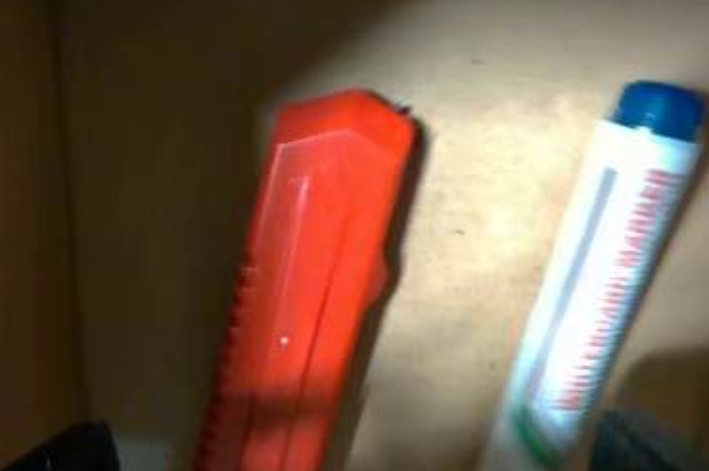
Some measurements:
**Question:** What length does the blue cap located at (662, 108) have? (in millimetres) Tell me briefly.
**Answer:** The overall length of the blue cap located at (662, 108) works out to 13mm.

